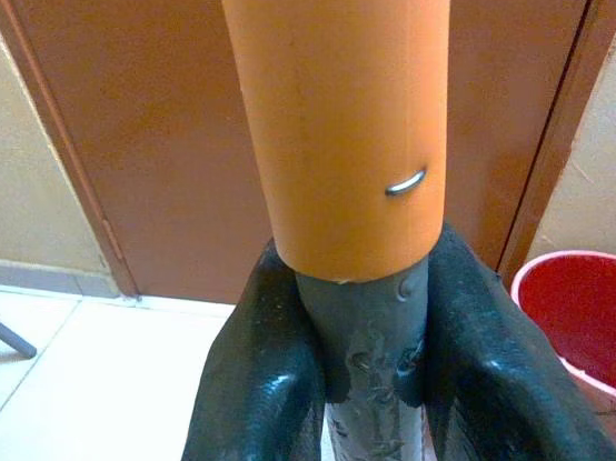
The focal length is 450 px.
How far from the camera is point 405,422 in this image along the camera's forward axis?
0.080 meters

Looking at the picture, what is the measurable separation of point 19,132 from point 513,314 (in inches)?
37.16

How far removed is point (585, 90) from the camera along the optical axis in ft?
1.915

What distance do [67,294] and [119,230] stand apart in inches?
10.24

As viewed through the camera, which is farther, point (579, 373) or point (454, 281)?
point (579, 373)

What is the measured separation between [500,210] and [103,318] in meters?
0.827

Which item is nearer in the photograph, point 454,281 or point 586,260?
point 454,281

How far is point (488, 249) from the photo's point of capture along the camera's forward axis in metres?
0.788

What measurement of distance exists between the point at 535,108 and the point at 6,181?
0.942 m

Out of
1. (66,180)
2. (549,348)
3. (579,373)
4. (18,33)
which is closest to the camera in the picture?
(549,348)

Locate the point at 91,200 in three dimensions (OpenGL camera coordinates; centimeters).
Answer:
(-40.9, 5.7, -86.1)

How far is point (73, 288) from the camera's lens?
1.026 m

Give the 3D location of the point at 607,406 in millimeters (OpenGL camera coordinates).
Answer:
(369, -216, -548)

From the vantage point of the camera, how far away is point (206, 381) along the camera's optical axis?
0.202ft

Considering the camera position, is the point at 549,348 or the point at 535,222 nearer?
the point at 549,348

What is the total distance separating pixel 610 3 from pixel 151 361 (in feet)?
3.074

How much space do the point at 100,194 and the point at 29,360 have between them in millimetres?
373

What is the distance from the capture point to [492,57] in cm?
58.1

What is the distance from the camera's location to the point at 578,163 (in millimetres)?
652

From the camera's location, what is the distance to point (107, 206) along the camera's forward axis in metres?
0.867

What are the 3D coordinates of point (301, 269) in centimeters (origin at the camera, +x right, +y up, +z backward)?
(-0.1, -0.5, -6.3)

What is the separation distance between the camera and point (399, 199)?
0.055 metres

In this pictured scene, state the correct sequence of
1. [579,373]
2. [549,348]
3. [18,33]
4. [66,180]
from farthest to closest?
[66,180]
[18,33]
[579,373]
[549,348]
